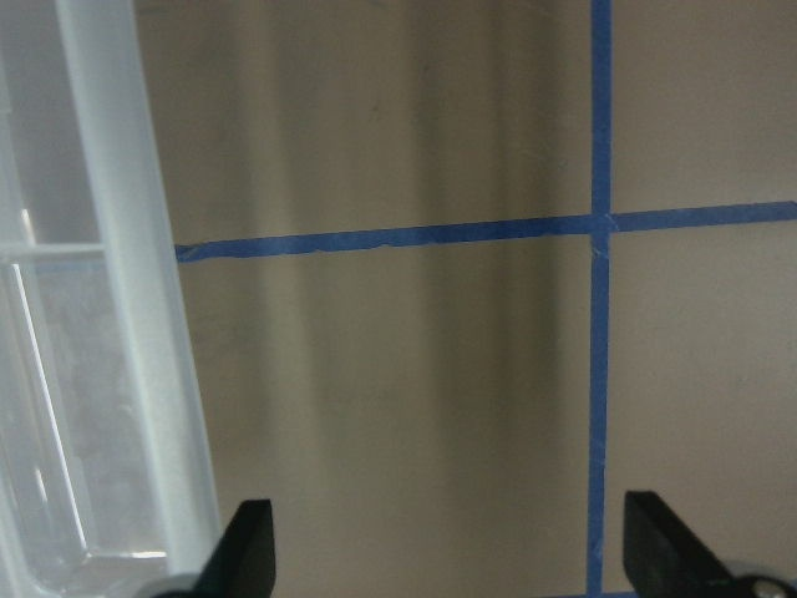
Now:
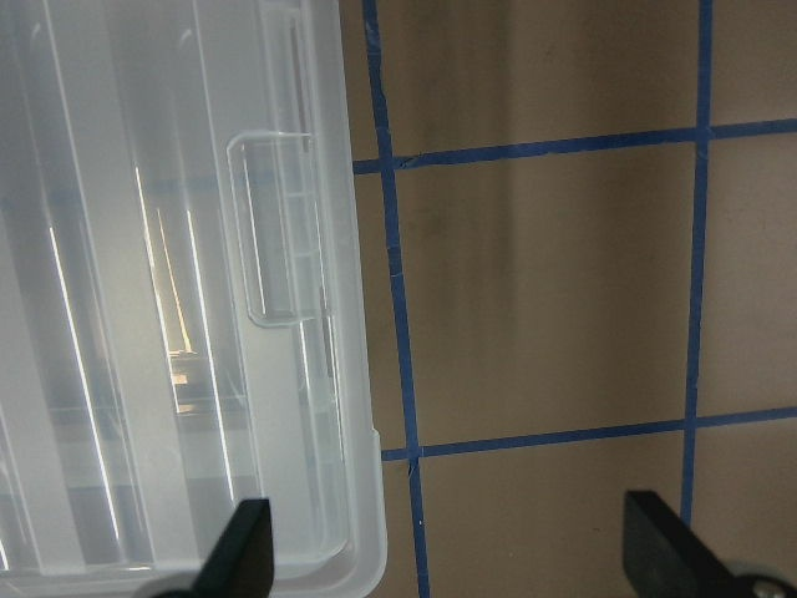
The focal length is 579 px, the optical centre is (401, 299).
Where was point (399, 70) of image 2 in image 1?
[164, 129]
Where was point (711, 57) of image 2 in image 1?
[611, 119]
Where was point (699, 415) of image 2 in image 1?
[606, 590]
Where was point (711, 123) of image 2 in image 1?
[613, 211]
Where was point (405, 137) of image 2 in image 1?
[182, 220]
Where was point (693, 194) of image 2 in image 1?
[588, 306]
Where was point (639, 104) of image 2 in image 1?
[508, 181]
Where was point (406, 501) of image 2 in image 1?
out of view
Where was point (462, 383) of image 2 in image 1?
[280, 540]
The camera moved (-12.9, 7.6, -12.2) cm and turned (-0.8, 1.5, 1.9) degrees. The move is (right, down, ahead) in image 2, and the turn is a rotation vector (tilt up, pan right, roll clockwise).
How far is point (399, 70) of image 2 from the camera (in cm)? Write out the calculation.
In image 1: (164, 129)
Lens distortion: small
Without the rotation = (164, 129) rotated by (0.8, -1.5, -1.9) degrees = (139, 127)
Disparity in x = 139 − 399 = -260 px
Pixels from centre = 139 − 401 = -262 px
Depth = (focal length × move right − pixels from centre × move ahead) / disparity = (579 × (-12.9) − (-262) × (-12.2)) / (-260) = (-7469.1 − 3196.4) / (-260) = -10665.5 / (-260) = 41.0 cm
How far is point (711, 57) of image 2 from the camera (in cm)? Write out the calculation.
In image 1: (611, 119)
Lens distortion: small
Without the rotation = (611, 119) rotated by (0.8, -1.5, -1.9) degrees = (589, 105)
Disparity in x = 589 − 711 = -122 px
Pixels from centre = 589 − 401 = 188 px
Depth = (focal length × move right − pixels from centre × move ahead) / disparity = (579 × (-12.9) − 188 × (-12.2)) / (-122) = (-7469.1 − (-2293.6)) / (-122) = -5175.5 / (-122) = 42.4 cm
